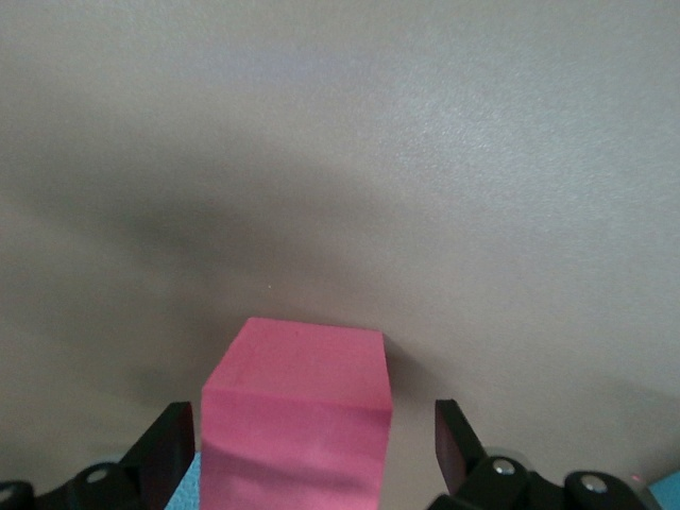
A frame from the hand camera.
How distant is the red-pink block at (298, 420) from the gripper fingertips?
The fingertips are 1.8 in from the red-pink block at (298, 420).
